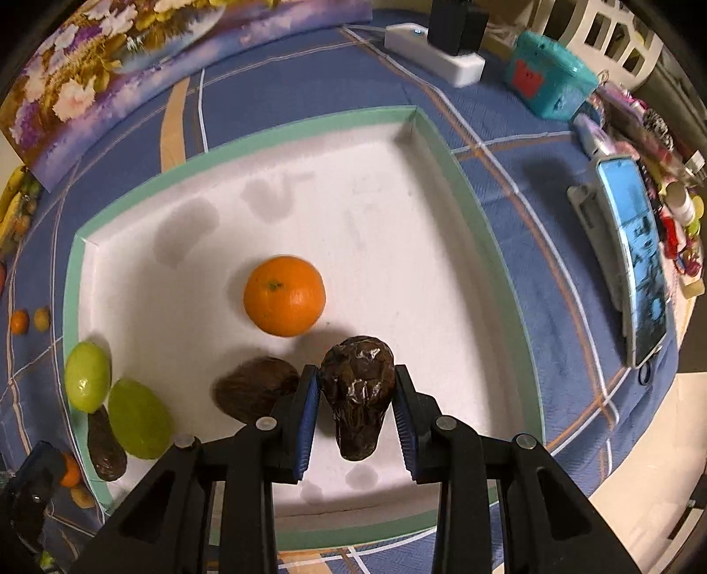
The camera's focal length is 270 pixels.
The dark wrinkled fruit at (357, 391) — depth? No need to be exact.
95 millimetres
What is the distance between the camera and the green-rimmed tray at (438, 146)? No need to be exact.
136 millimetres
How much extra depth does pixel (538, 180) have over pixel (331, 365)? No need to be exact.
55 millimetres
